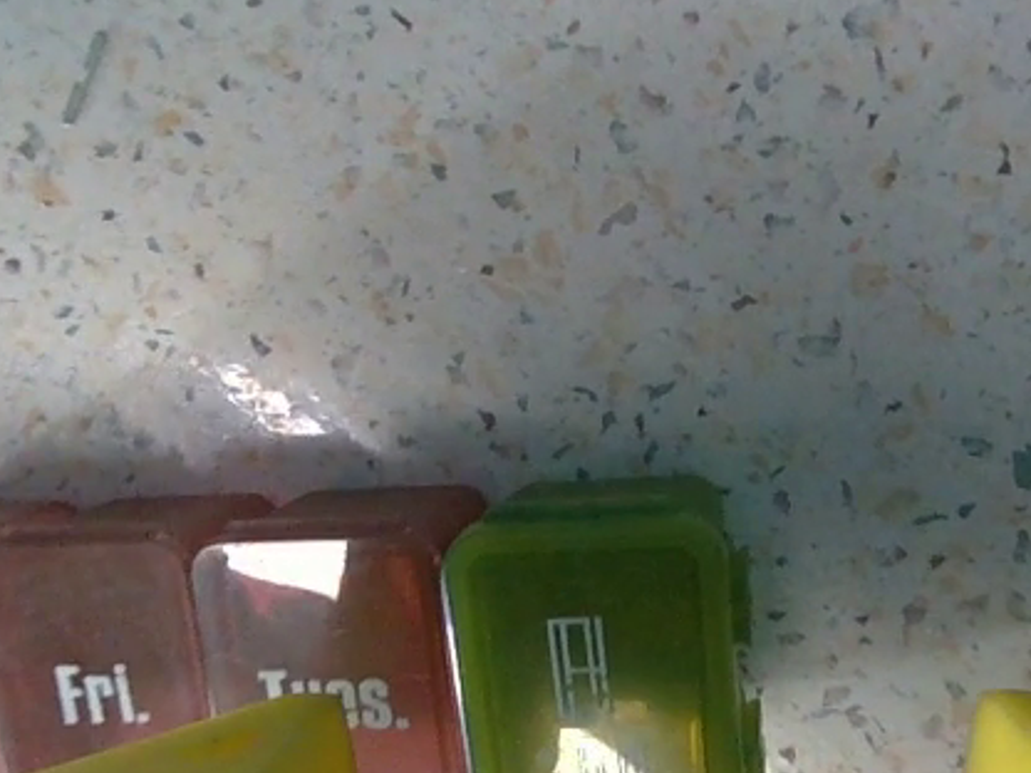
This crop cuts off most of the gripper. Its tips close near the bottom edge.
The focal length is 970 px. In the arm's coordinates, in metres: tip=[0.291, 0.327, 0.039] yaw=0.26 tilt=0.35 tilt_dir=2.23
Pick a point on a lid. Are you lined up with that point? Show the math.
Lid: pixel (593, 593)
Where the gripper would land: (661, 726)
Gap right in the image ≈ -0.007 m
Gap up in the image ≈ 0.013 m
Image right, in the arm's axes = (cos(yaw), sin(yaw)) = (cos(0.26), sin(0.26)) = (0.966, 0.257)
Image up, in the arm's axes = (-sin(yaw), cos(yaw)) = (-0.257, 0.966)
Move = gap right × image right + gap up × image up = -0.007 × (0.966, 0.257) + 0.013 × (-0.257, 0.966) = (-0.010, 0.011) m
New position = tip + move = (0.291, 0.327) + (-0.010, 0.011) = (0.281, 0.338) m
Length of the move = √((-0.010)² + 0.011²) = 0.015 m
Lined up (within 0.02 m)? 0.015 < 0.02, so yes
